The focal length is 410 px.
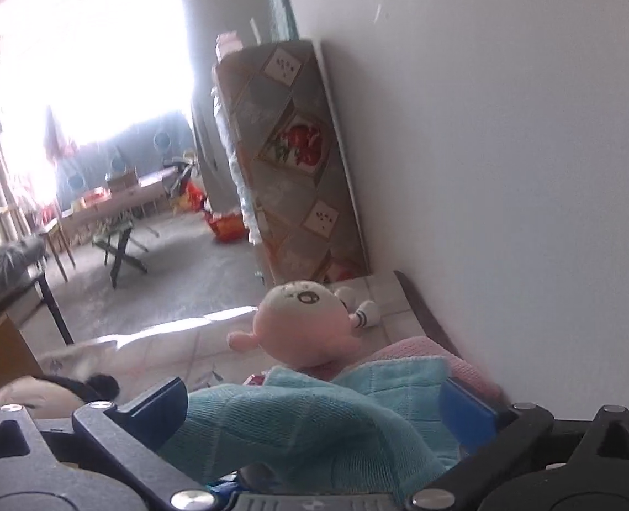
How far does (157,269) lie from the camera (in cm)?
220.2

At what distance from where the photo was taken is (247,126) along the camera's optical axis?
67.1 centimetres

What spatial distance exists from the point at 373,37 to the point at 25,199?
3.65 m

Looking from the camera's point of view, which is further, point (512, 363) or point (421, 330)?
point (421, 330)

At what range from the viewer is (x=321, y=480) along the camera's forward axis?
126 mm

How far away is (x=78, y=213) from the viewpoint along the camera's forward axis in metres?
2.29

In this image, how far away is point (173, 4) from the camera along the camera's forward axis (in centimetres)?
211.9

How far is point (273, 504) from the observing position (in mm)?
59

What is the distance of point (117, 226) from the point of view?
224.3 centimetres

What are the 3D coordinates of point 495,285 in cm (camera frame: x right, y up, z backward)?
(11.3, -1.8, -24.1)

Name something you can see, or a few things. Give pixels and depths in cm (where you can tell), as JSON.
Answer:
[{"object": "teal cloth", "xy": [317, 420], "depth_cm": 13.2}, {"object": "pink cloth", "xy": [428, 348]}]

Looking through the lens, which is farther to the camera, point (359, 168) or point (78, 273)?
point (78, 273)

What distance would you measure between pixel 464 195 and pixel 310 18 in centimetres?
70.4

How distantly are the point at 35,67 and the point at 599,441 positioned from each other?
4.23 m

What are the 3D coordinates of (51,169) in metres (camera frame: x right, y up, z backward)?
(-2.508, 0.864, -3.301)

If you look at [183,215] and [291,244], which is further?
[183,215]

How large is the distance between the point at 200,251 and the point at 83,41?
2438 millimetres

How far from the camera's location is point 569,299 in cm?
15.5
